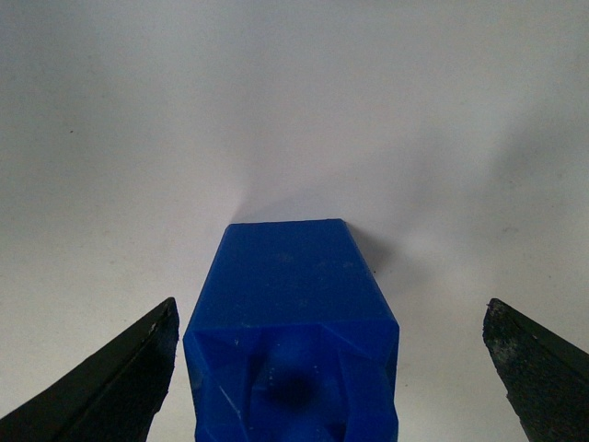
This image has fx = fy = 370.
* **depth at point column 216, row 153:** 12.6 centimetres.
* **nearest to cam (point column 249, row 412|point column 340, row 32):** Point column 249, row 412.
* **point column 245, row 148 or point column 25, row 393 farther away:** Point column 25, row 393.
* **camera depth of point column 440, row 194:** 13.5 centimetres.
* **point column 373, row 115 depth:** 12.5 centimetres.
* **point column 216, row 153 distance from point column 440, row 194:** 8.2 centimetres.
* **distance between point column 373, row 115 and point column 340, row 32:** 2.8 centimetres.
